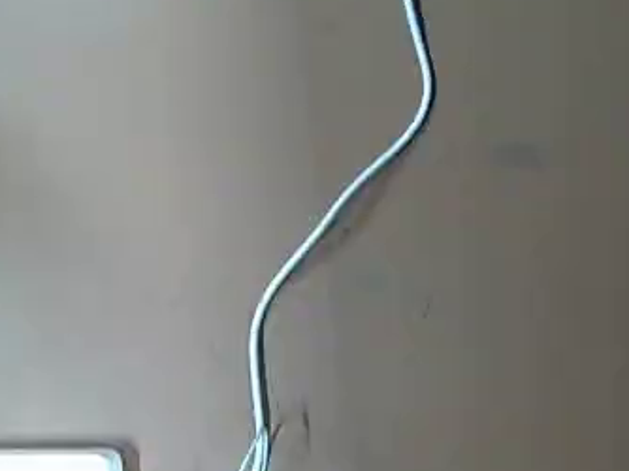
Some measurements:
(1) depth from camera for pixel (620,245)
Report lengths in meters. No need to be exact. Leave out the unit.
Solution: 0.60
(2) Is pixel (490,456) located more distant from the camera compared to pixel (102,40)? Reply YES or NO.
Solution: NO
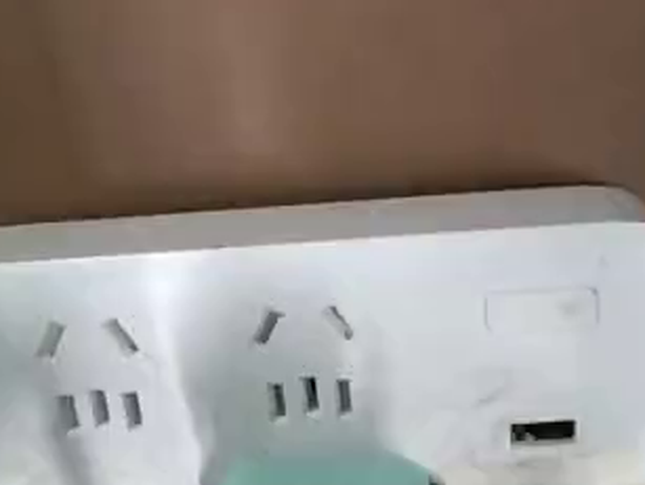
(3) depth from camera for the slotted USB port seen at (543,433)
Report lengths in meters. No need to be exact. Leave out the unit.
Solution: 0.15
